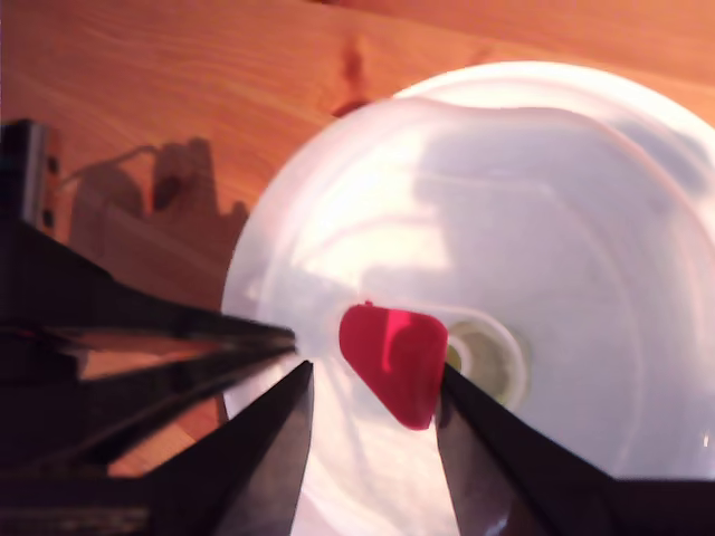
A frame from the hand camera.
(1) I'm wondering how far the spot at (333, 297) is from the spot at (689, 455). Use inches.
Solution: About 5.5 in
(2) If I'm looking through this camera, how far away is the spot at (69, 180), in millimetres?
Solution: About 340 mm
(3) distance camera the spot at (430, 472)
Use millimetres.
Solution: About 204 mm
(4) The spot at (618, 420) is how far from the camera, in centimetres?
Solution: About 17.1 cm
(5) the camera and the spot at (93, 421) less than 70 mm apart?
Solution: No
